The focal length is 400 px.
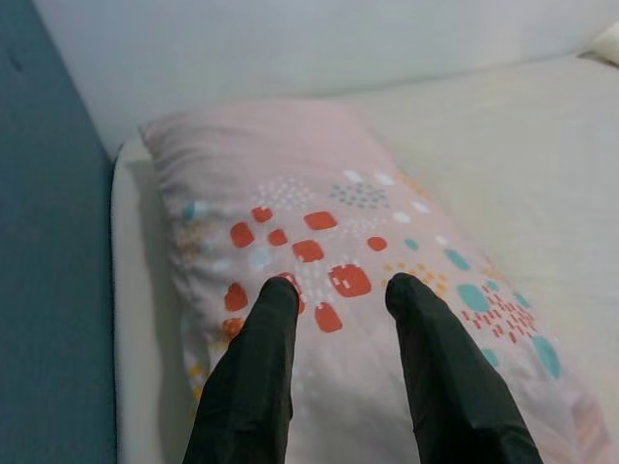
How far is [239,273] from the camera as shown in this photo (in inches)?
14.83

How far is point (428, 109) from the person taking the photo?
859mm

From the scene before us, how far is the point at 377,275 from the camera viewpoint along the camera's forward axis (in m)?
0.352

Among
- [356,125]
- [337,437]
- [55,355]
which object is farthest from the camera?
[356,125]

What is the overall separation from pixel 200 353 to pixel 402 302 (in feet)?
1.010

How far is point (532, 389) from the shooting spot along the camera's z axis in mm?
308

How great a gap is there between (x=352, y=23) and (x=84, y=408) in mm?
817

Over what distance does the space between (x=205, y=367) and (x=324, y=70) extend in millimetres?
724

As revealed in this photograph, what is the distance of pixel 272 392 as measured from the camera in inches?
2.63

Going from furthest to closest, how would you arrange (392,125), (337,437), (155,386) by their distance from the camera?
(392,125) > (155,386) > (337,437)

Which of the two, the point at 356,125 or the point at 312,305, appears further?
the point at 356,125

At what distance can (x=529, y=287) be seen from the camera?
1.696 feet

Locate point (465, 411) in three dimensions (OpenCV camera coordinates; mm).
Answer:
(25, 28, 63)

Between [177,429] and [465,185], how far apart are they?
555 millimetres

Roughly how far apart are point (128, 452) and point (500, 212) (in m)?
0.593

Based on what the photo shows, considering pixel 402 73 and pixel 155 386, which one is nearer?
pixel 155 386

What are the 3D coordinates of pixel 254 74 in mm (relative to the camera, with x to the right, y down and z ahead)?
(-115, -330, 836)

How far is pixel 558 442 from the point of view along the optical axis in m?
0.302

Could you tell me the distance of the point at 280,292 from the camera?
0.097m

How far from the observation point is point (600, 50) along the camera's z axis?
1.031 m

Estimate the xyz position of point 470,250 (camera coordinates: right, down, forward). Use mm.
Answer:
(163, 18, 404)

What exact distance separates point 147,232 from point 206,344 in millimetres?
344

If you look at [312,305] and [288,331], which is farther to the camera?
[312,305]
